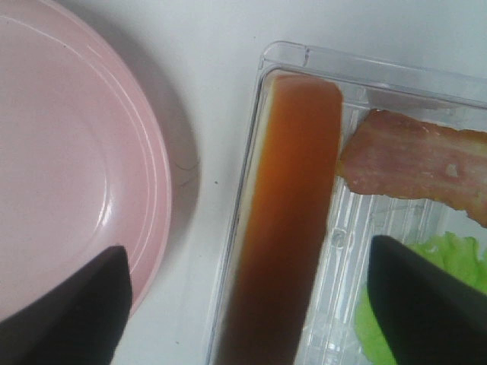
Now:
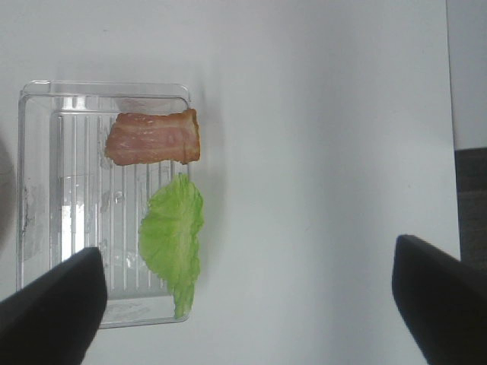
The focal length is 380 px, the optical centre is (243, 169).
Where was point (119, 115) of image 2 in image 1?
[371, 112]
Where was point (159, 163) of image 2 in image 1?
[412, 201]
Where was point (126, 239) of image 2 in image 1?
[336, 301]
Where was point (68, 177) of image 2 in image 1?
hidden
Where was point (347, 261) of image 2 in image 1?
out of view
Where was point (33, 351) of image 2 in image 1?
on the gripper
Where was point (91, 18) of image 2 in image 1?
out of view
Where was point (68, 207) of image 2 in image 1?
hidden
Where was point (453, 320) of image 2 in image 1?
on the gripper
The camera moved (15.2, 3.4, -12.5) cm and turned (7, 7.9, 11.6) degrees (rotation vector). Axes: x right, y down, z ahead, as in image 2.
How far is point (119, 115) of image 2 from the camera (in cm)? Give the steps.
In image 1: (371, 112)
Lens distortion: small
With the camera's turn undone = (371, 112) rotated by (-7, -7.9, -11.6) degrees = (305, 142)
Shift in x = 305 - 119 = 186 px
Pixels from centre = 305 - 243 = 62 px
Depth = (focal length * move right - pixels from centre * move ahead) / shift = (380 * 15.2 - 62 * (-12.5)) / 186 = (5776 - (-775)) / 186 = 6551 / 186 = 35.2 cm
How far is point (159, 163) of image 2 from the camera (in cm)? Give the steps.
In image 1: (412, 201)
Lens distortion: small
With the camera's turn undone = (412, 201) rotated by (-7, -7.9, -11.6) degrees = (362, 217)
Shift in x = 362 - 159 = 203 px
Pixels from centre = 362 - 243 = 119 px
Depth = (focal length * move right - pixels from centre * move ahead) / shift = (380 * 15.2 - 119 * (-12.5)) / 203 = (5776 - (-1487.5)) / 203 = 7263.5 / 203 = 35.8 cm
